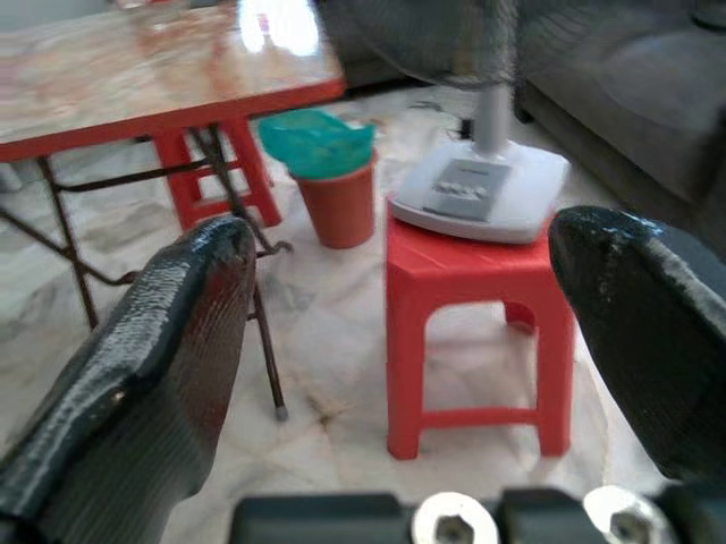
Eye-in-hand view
depth to the spot at column 698, row 407 ... 6.3 cm
farther from lens, the spot at column 588, row 291 or the spot at column 596, row 440 ... the spot at column 596, row 440
farther-by the spot at column 364, row 465 vs the spot at column 212, row 288 ... 87.0 cm
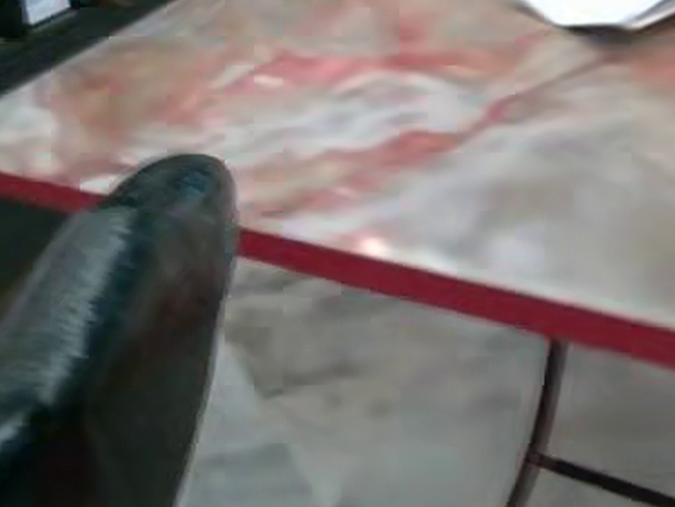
depth to the spot at column 234, row 102 ... 40.0 cm
farther from lens, the spot at column 380, row 26 or the spot at column 639, row 122 ... the spot at column 380, row 26
farther-by the spot at column 646, row 104 vs the spot at column 149, row 217 ... 23.3 cm
